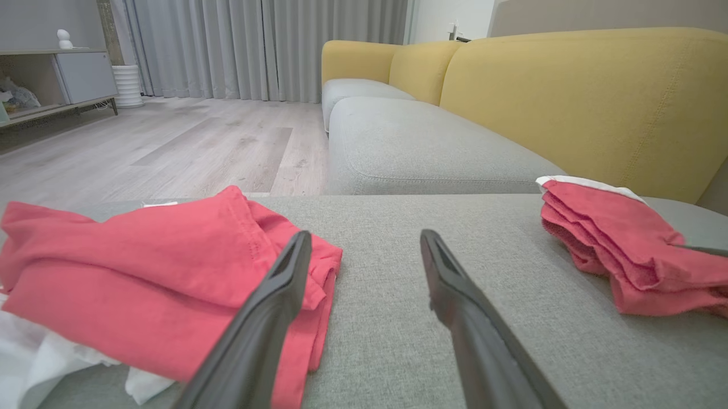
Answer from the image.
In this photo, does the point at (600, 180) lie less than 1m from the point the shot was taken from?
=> Yes
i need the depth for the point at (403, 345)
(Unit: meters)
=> 0.174
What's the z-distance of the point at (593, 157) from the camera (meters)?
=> 0.668
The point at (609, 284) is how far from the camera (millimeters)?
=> 232
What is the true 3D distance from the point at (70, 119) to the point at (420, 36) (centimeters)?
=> 306.5
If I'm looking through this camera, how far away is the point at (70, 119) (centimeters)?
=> 201.4
